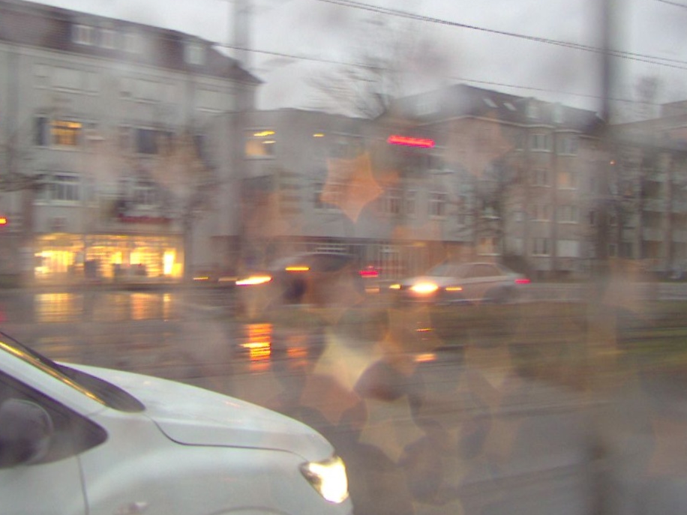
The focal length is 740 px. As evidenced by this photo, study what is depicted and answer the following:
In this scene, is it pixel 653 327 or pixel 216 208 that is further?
pixel 216 208

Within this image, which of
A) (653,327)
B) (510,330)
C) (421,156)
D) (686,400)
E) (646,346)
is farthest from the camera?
(653,327)

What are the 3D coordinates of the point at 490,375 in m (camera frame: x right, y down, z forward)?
(1.72, 1.37, 9.47)

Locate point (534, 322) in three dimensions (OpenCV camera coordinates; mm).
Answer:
(3911, 1328, 16734)

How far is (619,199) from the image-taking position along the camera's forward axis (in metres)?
9.96

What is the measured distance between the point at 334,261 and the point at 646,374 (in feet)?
13.3

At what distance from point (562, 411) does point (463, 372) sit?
1895 mm

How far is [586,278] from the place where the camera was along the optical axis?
32.9 ft

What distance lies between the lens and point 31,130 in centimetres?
4126

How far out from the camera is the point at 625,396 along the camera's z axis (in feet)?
30.0

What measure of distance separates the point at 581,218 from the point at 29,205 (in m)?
37.7

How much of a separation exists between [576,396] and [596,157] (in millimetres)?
2905

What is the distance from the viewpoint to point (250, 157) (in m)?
48.2

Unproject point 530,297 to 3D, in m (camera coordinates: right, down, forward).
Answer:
(5.52, 1.16, 24.02)

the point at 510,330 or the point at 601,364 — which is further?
the point at 510,330

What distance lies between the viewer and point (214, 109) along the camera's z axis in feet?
165

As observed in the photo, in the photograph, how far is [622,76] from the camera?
9896 millimetres

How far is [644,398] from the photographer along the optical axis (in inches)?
357

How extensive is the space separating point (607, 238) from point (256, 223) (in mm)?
27378

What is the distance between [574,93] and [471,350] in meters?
3.71

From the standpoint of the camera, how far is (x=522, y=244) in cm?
6770

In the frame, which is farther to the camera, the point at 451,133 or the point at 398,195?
the point at 451,133

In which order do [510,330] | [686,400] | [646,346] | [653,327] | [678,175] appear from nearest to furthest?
[686,400], [678,175], [646,346], [510,330], [653,327]
